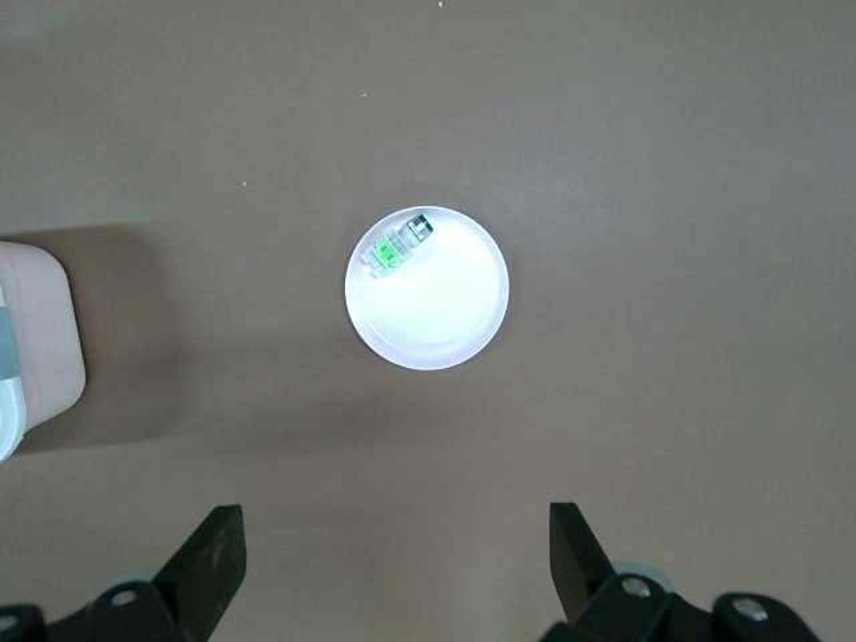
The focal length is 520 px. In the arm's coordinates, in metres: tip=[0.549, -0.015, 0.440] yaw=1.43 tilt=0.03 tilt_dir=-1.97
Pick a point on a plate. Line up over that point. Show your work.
Plate: pixel (430, 314)
Spot straight below the gripper: (427, 332)
Offset right in the image ≈ 0.003 m
Offset up in the image ≈ 0.021 m
Image right, in the arm's axes = (cos(yaw), sin(yaw)) = (cos(1.43), sin(1.43)) = (0.140, 0.990)
Image up, in the arm's axes = (-sin(yaw), cos(yaw)) = (-0.990, 0.140)
Move = offset right × image right + offset up × image up = 0.003 × (0.140, 0.990) + 0.021 × (-0.990, 0.140) = (-0.020, 0.006) m
New position = tip + move = (0.549, -0.015) + (-0.020, 0.006) = (0.529, -0.009) m
Distance to move = √((-0.020)² + 0.006²) = 0.021 m
Lined up to begin with (within 0.02 m)? 0.021 ≥ 0.02, so no
